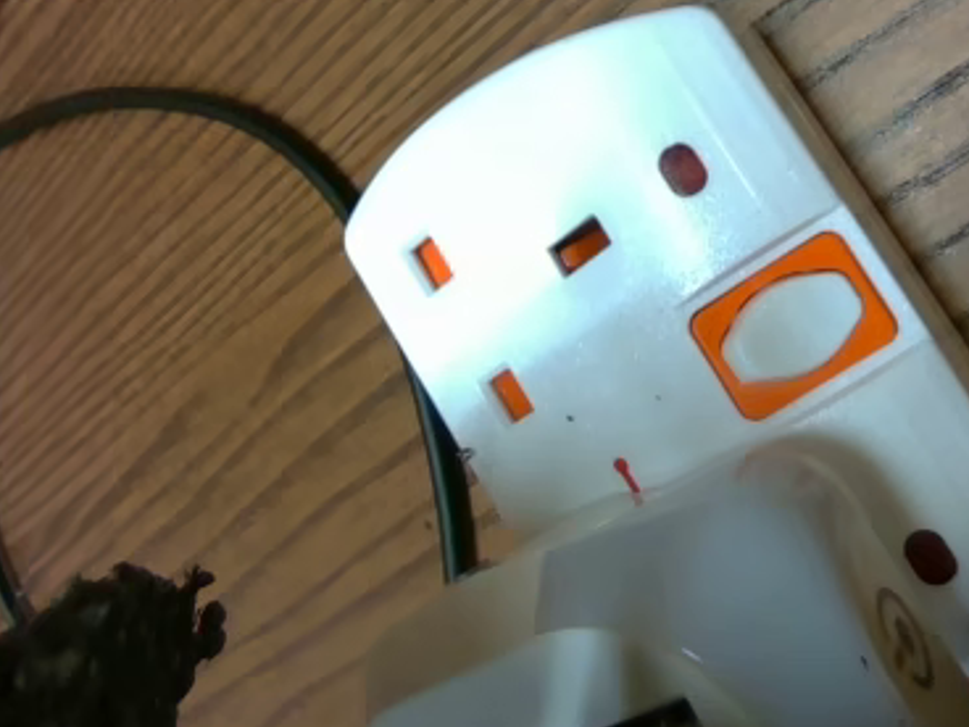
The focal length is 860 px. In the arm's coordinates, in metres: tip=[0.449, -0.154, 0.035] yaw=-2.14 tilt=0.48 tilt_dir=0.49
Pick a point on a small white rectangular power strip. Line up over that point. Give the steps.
Small white rectangular power strip: pixel (649, 285)
Going straight down, the gripper lands at: (609, 618)
Gap right in the picture: about -0.004 m
Gap up in the picture: about 0.034 m
Picture right, in the arm's axes = (cos(yaw), sin(yaw)) = (cos(-2.14), sin(-2.14)) = (-0.539, -0.842)
Picture up, in the arm's axes = (-sin(yaw), cos(yaw)) = (0.842, -0.539)
Move = gap right * picture right + gap up * picture up = -0.004 * (-0.539, -0.842) + 0.034 * (0.842, -0.539) = (0.031, -0.015) m
Target = tip + move = (0.449, -0.154) + (0.031, -0.015) = (0.480, -0.169) m
Distance to move = sqrt(0.031^2 + (-0.015)^2) = 0.034 m
Lined up to begin with (within 0.02 m)? 0.034 >= 0.02, so no
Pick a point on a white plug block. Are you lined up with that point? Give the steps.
White plug block: pixel (672, 622)
Going straight down, the gripper lands at: (609, 618)
Gap right in the picture: about 0.012 m
Gap up in the picture: about 0.009 m
Picture right, in the arm's axes = (cos(yaw), sin(yaw)) = (cos(-2.14), sin(-2.14)) = (-0.539, -0.842)
Picture up, in the arm's axes = (-sin(yaw), cos(yaw)) = (0.842, -0.539)
Move = gap right * picture right + gap up * picture up = 0.012 * (-0.539, -0.842) + 0.009 * (0.842, -0.539) = (0.001, -0.015) m
Target = tip + move = (0.449, -0.154) + (0.001, -0.015) = (0.450, -0.169) m
Distance to move = sqrt(0.001^2 + (-0.015)^2) = 0.015 m
Lined up (within 0.02 m)? 0.015 < 0.02, so yes
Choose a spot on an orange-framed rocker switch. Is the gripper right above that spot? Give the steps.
Orange-framed rocker switch: pixel (780, 322)
Going straight down, the gripper lands at: (609, 618)
Gap right in the picture: about 0.013 m
Gap up in the picture: about 0.031 m
Picture right, in the arm's axes = (cos(yaw), sin(yaw)) = (cos(-2.14), sin(-2.14)) = (-0.539, -0.842)
Picture up, in the arm's axes = (-sin(yaw), cos(yaw)) = (0.842, -0.539)
Move = gap right * picture right + gap up * picture up = 0.013 * (-0.539, -0.842) + 0.031 * (0.842, -0.539) = (0.019, -0.028) m
Target = tip + move = (0.449, -0.154) + (0.019, -0.028) = (0.468, -0.182) m
Distance to move = sqrt(0.019^2 + (-0.028)^2) = 0.034 m
Lined up (within 0.02 m)? 0.034 >= 0.02, so no
